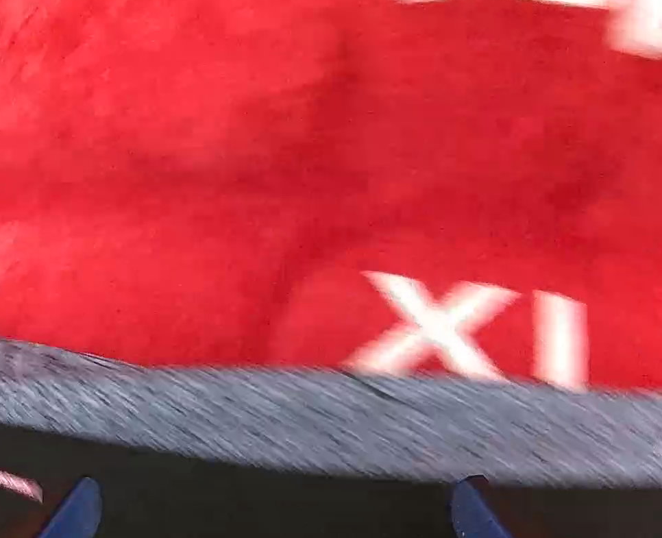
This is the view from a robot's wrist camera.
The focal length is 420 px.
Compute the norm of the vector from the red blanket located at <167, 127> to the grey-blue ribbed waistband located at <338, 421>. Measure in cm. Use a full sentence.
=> The vector from the red blanket located at <167, 127> to the grey-blue ribbed waistband located at <338, 421> has a length of 12.3 centimetres.
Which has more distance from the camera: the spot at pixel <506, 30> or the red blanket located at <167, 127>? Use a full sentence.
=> Looking at the red blanket located at <167, 127> and the spot at pixel <506, 30>, the one further back is the red blanket located at <167, 127>.
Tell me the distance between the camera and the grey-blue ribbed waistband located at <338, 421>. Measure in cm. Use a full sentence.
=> From the viewpoint of this photo, the grey-blue ribbed waistband located at <338, 421> is 12.5 centimetres away.
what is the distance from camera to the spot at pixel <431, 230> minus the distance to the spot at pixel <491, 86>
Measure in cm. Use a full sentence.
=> Along the optical axis, the spot at pixel <431, 230> lies beyond the spot at pixel <491, 86> by 6.2 centimetres.
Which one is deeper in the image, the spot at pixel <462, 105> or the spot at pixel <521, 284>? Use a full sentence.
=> Between the spot at pixel <521, 284> and the spot at pixel <462, 105>, the greater distance from the camera belongs to the spot at pixel <521, 284>.
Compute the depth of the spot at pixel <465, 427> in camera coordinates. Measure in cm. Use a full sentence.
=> The range from the camera to the spot at pixel <465, 427> is 12.7 centimetres.
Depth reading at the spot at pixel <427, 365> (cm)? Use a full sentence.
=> The spot at pixel <427, 365> lies at roughly 16.7 centimetres from the camera.
